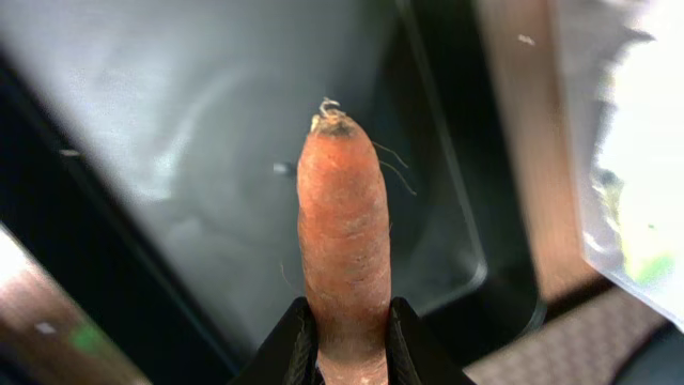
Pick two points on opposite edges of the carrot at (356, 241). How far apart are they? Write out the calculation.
True size ≈ 2.2 cm
Endpoints: (301, 244), (388, 240)
Size in the image = √((388 - 301)² + (244 - 240)²) = 87 px
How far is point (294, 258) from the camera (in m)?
0.190
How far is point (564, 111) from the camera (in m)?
0.195
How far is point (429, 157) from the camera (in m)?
0.186
